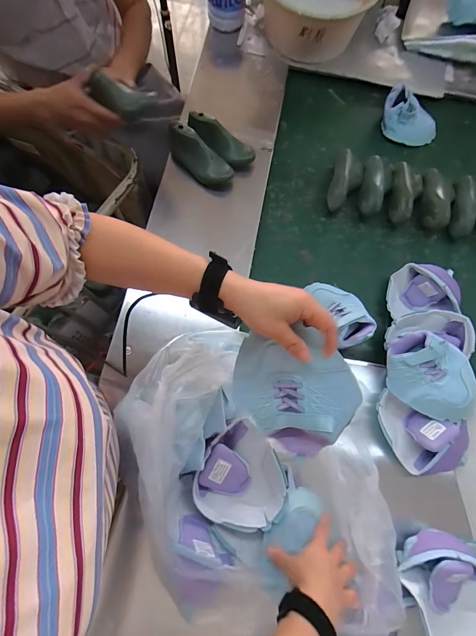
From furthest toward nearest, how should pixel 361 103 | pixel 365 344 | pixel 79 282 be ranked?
pixel 361 103
pixel 365 344
pixel 79 282

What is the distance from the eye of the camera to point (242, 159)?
71.1cm

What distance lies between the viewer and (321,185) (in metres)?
0.75

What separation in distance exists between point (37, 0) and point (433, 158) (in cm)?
99.7

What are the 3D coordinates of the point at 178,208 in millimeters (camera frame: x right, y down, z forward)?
(-162, -293, 816)

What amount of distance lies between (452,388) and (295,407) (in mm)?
357

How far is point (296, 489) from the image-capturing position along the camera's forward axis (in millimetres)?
480

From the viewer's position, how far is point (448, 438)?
50.7 cm

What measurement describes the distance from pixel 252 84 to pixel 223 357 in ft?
2.51

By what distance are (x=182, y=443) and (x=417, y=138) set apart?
0.92 m

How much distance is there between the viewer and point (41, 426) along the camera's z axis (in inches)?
8.06

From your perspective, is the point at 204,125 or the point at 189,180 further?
the point at 189,180

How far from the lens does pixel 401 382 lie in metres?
0.55

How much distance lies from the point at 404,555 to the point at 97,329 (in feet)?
2.65

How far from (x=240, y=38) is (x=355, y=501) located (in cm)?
115.7

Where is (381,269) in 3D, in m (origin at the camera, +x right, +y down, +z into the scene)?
(0.344, -0.115, 0.722)

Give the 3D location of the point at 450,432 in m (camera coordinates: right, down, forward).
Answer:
(0.367, 0.198, 0.512)

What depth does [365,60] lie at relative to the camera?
2.650ft

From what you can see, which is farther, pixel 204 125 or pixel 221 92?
pixel 221 92

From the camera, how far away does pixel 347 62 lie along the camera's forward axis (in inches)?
31.80

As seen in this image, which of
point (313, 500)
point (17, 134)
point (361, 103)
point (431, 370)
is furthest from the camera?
point (17, 134)

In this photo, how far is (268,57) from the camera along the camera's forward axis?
857mm
